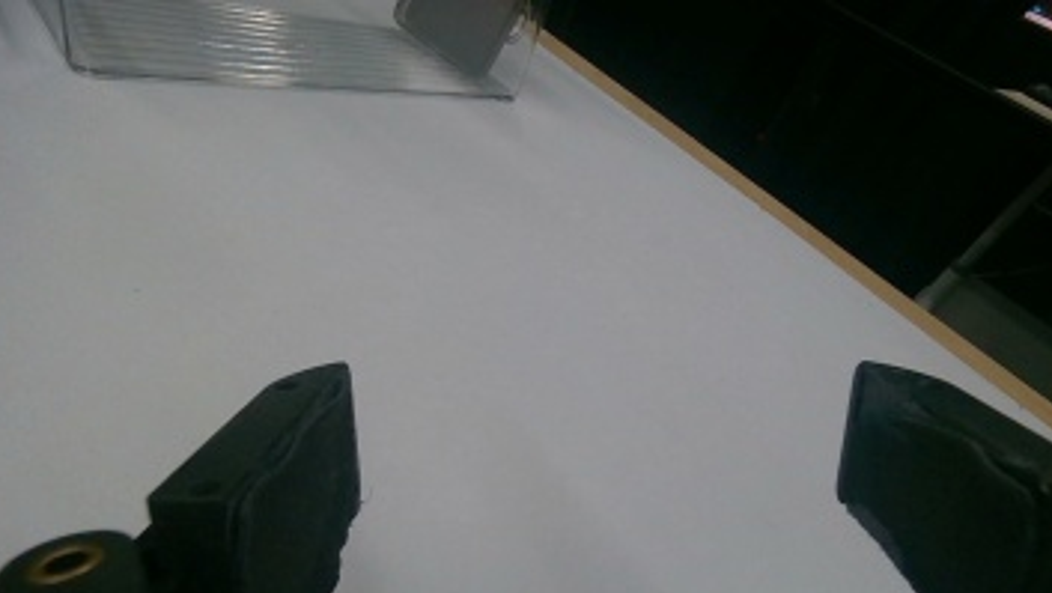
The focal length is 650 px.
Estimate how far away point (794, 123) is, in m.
1.485
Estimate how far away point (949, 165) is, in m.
1.445
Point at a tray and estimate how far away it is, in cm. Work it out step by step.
Pixel: (269, 46)
Endpoints: (64, 49), (505, 49)
Size in the image = 505 − 64 = 441 px
True size ≈ 23.6 cm
Distance from the camera = focal length × true size / size in the image = 650 × 23.6 / 441 = 34.8 cm
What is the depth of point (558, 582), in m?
0.179
